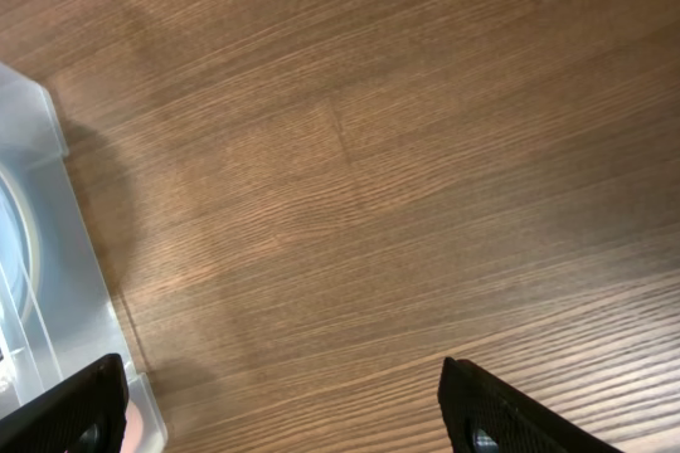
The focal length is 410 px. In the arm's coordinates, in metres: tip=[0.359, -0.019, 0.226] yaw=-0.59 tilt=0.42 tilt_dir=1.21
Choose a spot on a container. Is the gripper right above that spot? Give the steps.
Container: at (4, 243)
Where the gripper would land: (325, 262)
Gap right in the image ≈ -0.190 m
Gap up in the image ≈ 0.021 m
Image right, in the arm's axes = (cos(yaw), sin(yaw)) = (cos(-0.59), sin(-0.59)) = (0.831, -0.556)
Image up, in the arm's axes = (-sin(yaw), cos(yaw)) = (0.556, 0.831)
Move = gap right × image right + gap up × image up = -0.190 × (0.831, -0.556) + 0.021 × (0.556, 0.831) = (-0.146, 0.123) m
New position = tip + move = (0.359, -0.019) + (-0.146, 0.123) = (0.213, 0.104) m
Distance to move = √((-0.146)² + 0.123²) = 0.191 m
Lined up (within 0.02 m)? 0.191 ≥ 0.02, so no
